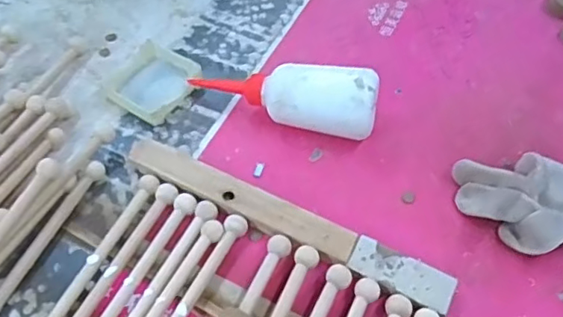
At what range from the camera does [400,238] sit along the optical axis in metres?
0.472

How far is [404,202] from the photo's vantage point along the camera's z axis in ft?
1.592

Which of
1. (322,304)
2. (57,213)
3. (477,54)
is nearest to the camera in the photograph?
(322,304)

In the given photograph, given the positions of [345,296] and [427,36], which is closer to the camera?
[345,296]

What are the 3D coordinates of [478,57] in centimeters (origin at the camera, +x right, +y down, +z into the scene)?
(20.3, -10.3, 57.8)

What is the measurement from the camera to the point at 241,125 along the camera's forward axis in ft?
1.746

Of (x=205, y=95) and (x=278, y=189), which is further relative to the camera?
(x=205, y=95)

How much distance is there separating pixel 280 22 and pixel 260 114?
13.1cm

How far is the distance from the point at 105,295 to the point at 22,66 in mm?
273

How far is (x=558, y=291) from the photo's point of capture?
0.436 meters

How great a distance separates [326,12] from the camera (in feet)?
2.026

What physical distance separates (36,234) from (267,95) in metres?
0.229

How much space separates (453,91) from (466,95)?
13 millimetres

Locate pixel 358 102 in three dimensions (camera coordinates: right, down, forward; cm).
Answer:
(6.5, -4.8, 47.7)

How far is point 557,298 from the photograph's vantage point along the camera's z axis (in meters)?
0.434

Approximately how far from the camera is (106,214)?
48.0cm

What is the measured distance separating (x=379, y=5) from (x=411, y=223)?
0.880 ft

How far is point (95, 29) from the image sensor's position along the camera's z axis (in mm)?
605

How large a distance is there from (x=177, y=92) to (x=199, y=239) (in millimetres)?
167

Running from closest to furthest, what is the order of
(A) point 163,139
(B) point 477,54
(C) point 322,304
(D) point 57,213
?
(C) point 322,304 → (D) point 57,213 → (A) point 163,139 → (B) point 477,54

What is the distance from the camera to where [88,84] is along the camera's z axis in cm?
56.2

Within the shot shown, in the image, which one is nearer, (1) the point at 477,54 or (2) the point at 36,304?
(2) the point at 36,304

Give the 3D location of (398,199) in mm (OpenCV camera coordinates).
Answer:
(101, 35, 487)
